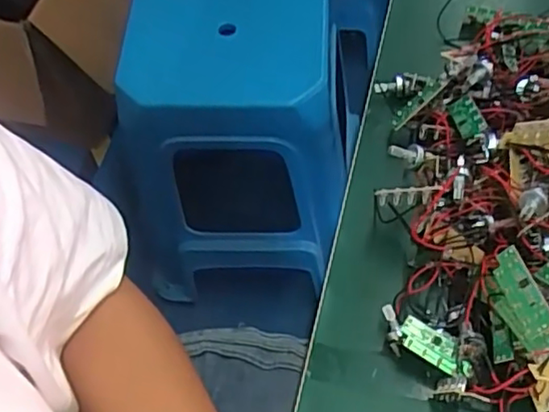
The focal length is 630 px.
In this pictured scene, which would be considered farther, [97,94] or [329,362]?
[97,94]

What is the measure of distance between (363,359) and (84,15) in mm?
1225

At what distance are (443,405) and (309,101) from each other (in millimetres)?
577

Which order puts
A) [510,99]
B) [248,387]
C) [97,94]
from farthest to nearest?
[97,94], [248,387], [510,99]

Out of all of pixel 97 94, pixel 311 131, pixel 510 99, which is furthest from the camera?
pixel 97 94

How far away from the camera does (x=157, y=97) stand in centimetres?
88.4

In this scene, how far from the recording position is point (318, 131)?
91.4 centimetres

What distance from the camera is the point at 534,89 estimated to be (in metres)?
0.424

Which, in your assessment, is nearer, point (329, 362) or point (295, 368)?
point (329, 362)

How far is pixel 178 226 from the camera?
109.3 cm

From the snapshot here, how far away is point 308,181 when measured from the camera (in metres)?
0.992

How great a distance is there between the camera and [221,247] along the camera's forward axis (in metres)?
1.118

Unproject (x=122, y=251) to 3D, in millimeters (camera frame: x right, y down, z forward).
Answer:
(-94, 29, 406)

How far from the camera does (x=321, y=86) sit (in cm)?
88.6

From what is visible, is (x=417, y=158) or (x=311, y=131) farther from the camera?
(x=311, y=131)

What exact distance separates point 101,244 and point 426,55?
15.10 inches

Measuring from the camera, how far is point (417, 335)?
1.149 feet

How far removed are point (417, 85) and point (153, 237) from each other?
72.5cm

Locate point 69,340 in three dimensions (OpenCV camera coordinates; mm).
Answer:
(-120, 80, 382)

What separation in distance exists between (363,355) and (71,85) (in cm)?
102.6

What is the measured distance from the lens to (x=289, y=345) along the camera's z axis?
580mm

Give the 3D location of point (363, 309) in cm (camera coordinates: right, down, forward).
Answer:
(5.7, 6.6, 39.3)

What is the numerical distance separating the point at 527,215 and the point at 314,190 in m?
0.670
